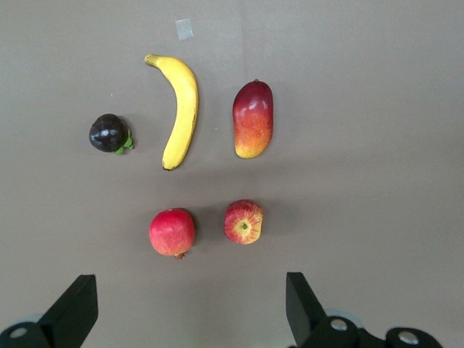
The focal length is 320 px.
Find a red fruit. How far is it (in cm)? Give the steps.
Location: (171, 229)
Endpoints: (171, 209), (171, 255)
Size in pixels = 255 − 209 = 46 px
Actual size ≈ 7.6 cm
Depth = focal length × actual size / size in pixels = 320 × 7.6 / 46 = 52.9 cm
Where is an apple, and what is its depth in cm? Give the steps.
Location: (243, 219)
Endpoints: (240, 243), (246, 200)
Size in pixels = √((246 − 240)² + (243 − 200)²) = 43 px
Actual size ≈ 7.0 cm
Depth = focal length × actual size / size in pixels = 320 × 7.0 / 43 = 52.1 cm
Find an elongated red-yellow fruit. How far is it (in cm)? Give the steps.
Location: (254, 101)
Endpoints: (253, 81), (253, 157)
Size in pixels = 157 − 81 = 76 px
Actual size ≈ 11.8 cm
Depth = focal length × actual size / size in pixels = 320 × 11.8 / 76 = 49.7 cm
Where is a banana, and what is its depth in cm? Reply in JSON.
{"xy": [179, 74], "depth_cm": 50.2}
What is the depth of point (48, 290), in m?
0.638
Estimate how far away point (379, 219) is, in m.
0.556
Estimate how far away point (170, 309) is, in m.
0.626
